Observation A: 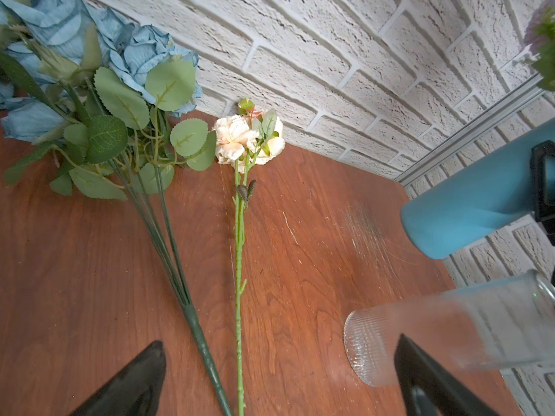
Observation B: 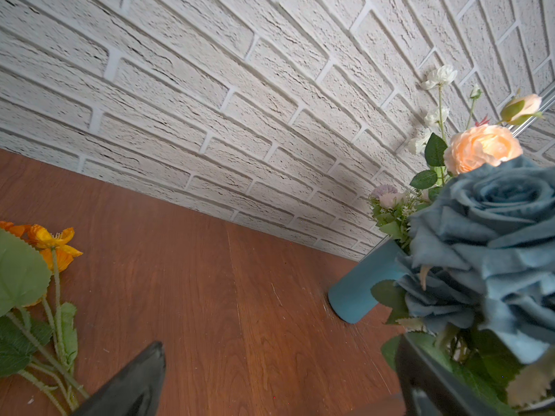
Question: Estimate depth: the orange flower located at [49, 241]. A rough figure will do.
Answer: The depth is 0.28 m.

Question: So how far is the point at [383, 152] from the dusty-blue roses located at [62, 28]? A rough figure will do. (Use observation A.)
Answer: Best guess: 0.63 m.

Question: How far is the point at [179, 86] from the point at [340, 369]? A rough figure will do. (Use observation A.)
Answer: 0.34 m or so.

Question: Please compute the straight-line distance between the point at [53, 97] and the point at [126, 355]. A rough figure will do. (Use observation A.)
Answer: 0.21 m

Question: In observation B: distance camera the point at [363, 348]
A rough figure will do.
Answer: It's about 0.54 m away.

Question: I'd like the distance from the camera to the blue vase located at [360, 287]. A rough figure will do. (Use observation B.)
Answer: About 0.53 m.

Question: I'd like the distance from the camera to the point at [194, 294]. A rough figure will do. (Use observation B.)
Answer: I'd say 0.39 m.

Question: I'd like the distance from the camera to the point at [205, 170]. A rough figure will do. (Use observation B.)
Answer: The point at [205, 170] sits about 0.52 m away.

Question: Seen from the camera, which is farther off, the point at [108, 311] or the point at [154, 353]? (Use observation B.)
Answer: The point at [108, 311] is the farther one.

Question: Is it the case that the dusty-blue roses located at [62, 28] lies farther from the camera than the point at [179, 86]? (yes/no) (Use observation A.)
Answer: No

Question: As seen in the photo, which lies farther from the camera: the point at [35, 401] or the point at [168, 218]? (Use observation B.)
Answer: That's the point at [168, 218].

